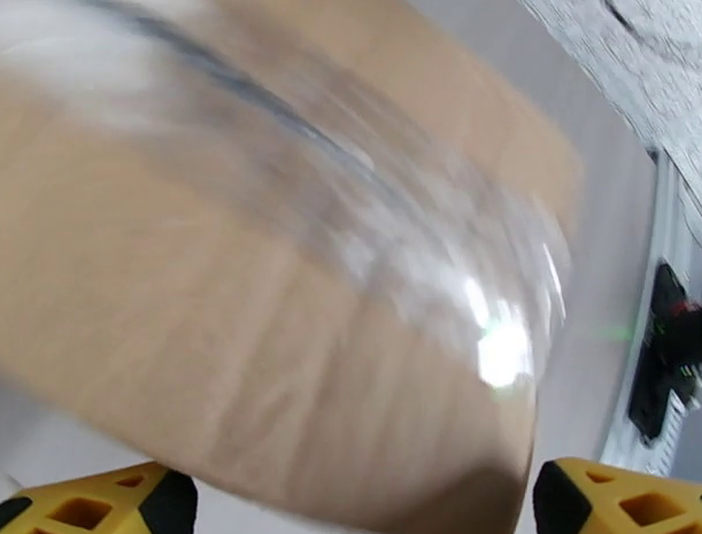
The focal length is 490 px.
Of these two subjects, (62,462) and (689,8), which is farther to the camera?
(689,8)

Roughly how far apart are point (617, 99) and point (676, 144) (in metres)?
0.11

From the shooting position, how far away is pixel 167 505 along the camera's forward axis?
0.08m

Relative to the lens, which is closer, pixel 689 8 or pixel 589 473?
pixel 589 473

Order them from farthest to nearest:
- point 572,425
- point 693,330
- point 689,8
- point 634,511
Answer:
point 689,8 > point 693,330 > point 572,425 > point 634,511

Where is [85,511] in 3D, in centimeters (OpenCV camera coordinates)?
(-5.0, 4.6, 7.1)

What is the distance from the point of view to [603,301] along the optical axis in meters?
0.40

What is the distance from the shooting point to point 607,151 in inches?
18.80

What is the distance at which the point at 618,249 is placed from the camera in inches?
17.00

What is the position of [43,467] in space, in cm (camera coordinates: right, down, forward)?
(-14.8, 9.7, 17.8)

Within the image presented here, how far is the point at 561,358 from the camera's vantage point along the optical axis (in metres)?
0.35

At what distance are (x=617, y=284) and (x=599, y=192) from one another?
9.6 cm

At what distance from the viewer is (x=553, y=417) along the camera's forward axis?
1.080ft

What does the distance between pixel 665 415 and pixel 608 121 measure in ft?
1.13

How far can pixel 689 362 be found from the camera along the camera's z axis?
15.08 inches

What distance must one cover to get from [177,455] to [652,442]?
477mm

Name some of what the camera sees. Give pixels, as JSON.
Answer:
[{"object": "box", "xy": [217, 270]}]

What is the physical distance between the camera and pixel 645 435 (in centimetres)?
38.1
